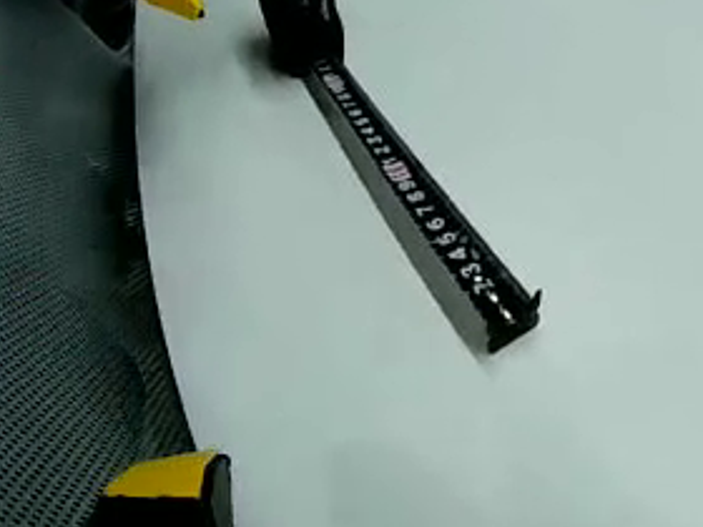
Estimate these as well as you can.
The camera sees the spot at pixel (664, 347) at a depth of 18.0 cm.
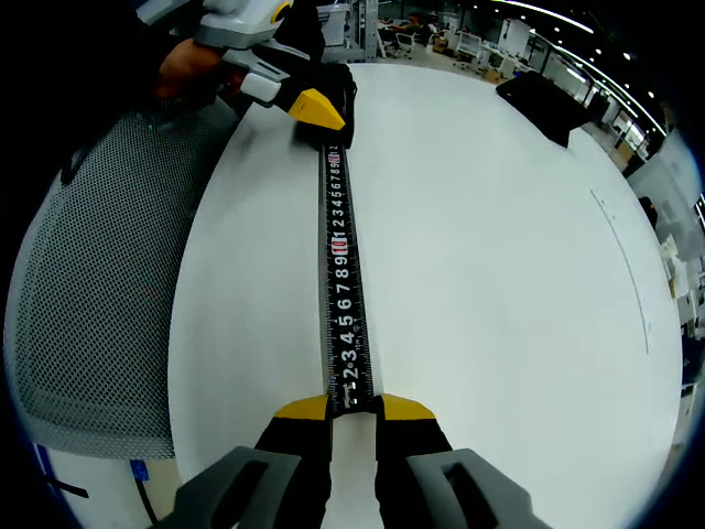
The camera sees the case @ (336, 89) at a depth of 17.4 cm.
